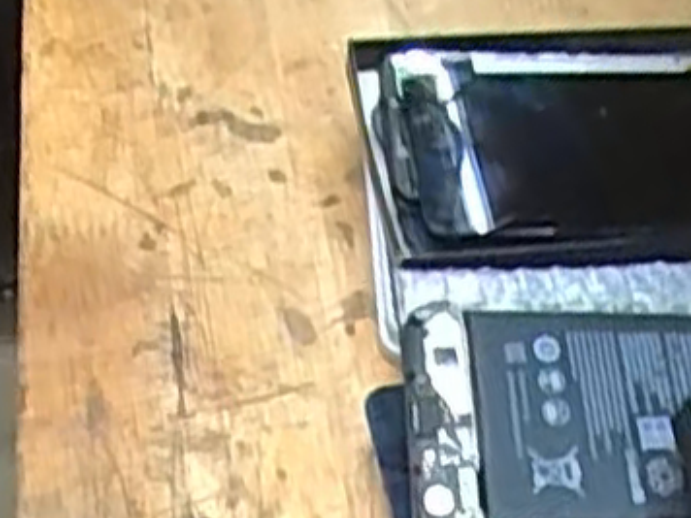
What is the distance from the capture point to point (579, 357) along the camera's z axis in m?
0.366

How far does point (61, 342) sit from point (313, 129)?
0.114 m

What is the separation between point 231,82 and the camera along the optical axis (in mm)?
477

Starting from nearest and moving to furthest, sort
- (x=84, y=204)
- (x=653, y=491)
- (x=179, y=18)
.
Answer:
(x=653, y=491) < (x=84, y=204) < (x=179, y=18)

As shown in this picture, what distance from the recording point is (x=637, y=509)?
1.127 ft

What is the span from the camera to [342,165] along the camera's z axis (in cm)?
45.4

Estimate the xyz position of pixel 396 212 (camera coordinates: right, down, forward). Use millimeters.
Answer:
(16, -14, 406)

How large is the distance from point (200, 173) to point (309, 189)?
0.118ft

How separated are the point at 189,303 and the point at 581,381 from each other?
0.125 meters

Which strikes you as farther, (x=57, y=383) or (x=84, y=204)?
(x=84, y=204)

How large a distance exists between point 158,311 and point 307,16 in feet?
0.483

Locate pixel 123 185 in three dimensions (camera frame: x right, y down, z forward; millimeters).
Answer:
(-73, -24, 443)

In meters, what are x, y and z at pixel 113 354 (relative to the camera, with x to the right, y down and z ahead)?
(-0.068, 0.028, 0.402)

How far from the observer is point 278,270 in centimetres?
42.7

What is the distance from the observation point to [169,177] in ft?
1.452

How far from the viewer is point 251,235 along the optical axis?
434 millimetres

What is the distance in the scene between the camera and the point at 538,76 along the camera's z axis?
434mm

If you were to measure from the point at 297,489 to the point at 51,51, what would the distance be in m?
0.198

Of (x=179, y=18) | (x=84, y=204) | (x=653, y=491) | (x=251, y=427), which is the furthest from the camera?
(x=179, y=18)

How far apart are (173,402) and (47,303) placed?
0.054 metres

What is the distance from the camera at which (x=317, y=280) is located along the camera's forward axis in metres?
0.425

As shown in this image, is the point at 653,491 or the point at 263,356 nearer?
the point at 653,491
